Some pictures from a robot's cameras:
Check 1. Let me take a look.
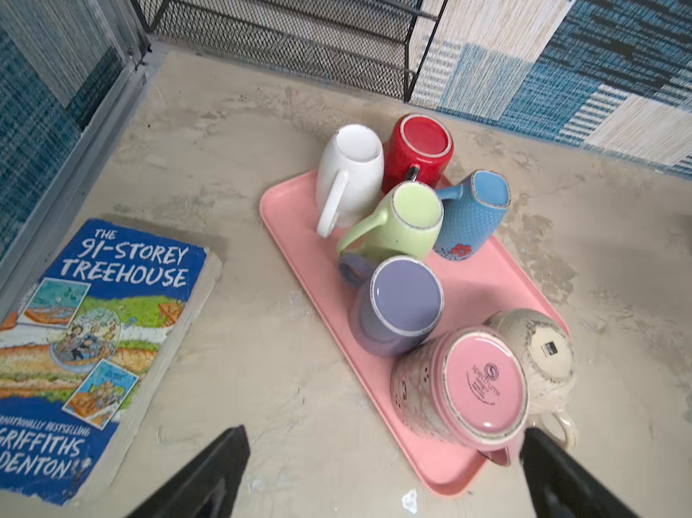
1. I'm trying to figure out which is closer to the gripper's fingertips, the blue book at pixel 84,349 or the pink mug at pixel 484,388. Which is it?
the pink mug
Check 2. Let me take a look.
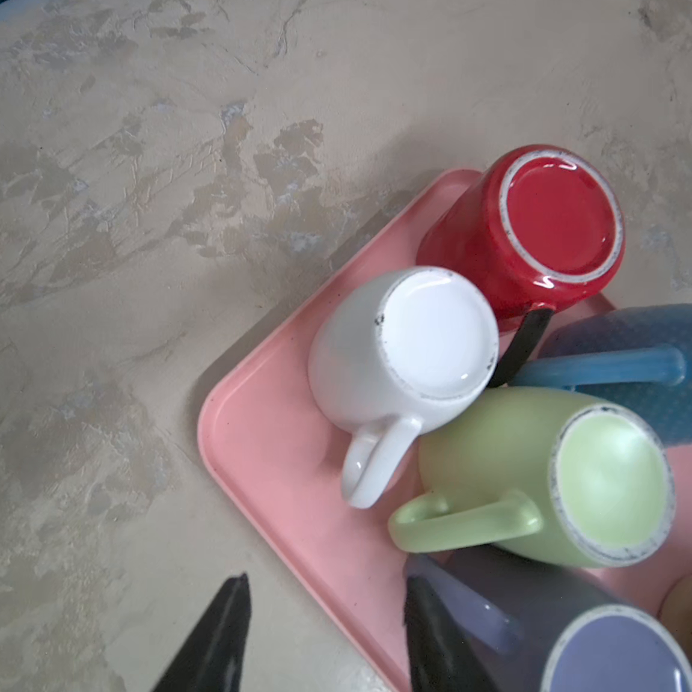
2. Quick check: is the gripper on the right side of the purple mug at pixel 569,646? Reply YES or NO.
NO
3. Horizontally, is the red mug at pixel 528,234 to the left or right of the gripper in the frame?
right
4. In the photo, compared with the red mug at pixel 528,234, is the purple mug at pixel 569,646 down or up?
down
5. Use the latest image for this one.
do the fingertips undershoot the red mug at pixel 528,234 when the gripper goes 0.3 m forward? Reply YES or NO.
NO
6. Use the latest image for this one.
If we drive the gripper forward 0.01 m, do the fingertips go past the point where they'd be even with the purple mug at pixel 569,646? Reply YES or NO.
NO
